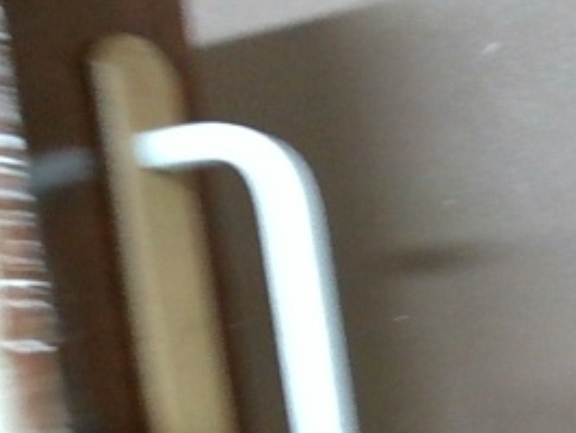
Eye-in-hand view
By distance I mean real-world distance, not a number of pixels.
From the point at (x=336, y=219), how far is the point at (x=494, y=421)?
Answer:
96mm.
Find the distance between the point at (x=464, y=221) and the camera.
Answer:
301mm.
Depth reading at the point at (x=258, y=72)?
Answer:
331mm.
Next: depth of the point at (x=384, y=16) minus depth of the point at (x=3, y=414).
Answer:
96mm.
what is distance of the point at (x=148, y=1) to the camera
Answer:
204mm.
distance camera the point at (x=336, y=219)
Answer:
320mm.
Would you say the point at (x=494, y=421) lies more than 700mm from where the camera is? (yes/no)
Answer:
No.
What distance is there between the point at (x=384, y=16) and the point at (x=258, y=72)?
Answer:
53mm.
